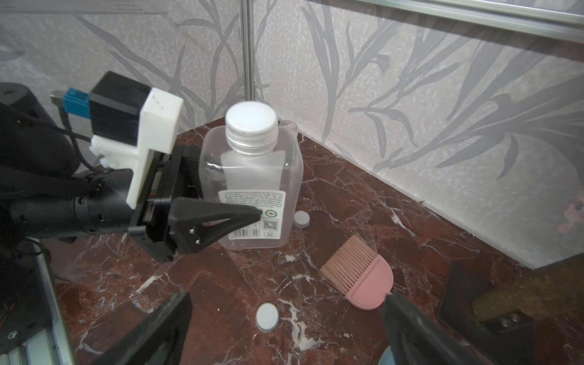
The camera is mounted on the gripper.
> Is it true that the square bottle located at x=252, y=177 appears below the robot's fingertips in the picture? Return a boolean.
false
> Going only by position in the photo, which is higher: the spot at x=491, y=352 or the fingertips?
the fingertips
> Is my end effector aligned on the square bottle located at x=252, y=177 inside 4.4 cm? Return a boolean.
true
